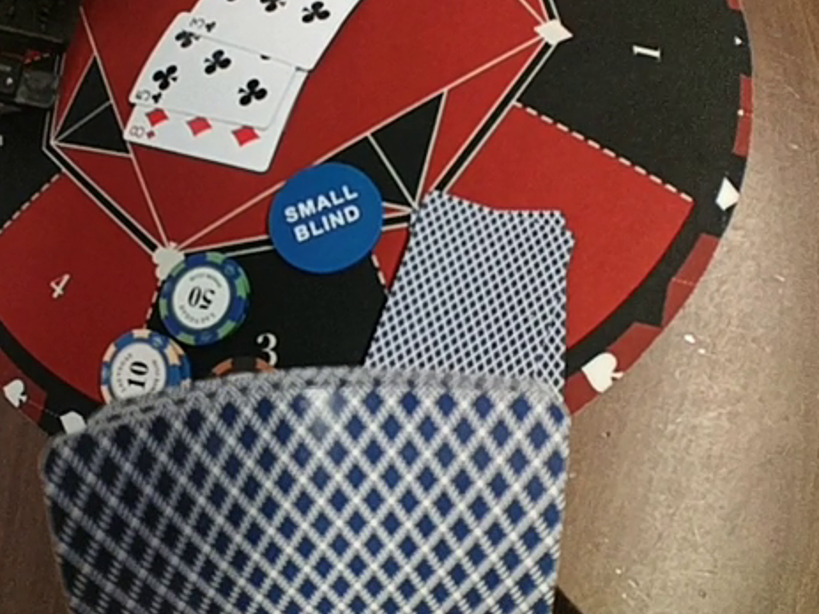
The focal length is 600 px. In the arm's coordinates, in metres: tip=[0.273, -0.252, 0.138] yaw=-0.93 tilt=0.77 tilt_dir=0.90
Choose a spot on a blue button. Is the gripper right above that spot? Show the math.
Blue button: pixel (324, 218)
Where the gripper would land: (337, 576)
Error right in the image: about -0.035 m
Error up in the image: about 0.117 m
Image right, in the arm's axes = (cos(yaw), sin(yaw)) = (cos(-0.93), sin(-0.93)) = (0.598, -0.802)
Image up, in the arm's axes = (-sin(yaw), cos(yaw)) = (0.802, 0.598)
Move = error right * image right + error up * image up = -0.035 * (0.598, -0.802) + 0.117 * (0.802, 0.598) = (0.073, 0.098) m
New position = tip + move = (0.273, -0.252) + (0.073, 0.098) = (0.346, -0.154) m
Length of the move = sqrt(0.073^2 + 0.098^2) = 0.122 m
Lined up (within 0.02 m)? 0.122 >= 0.02, so no
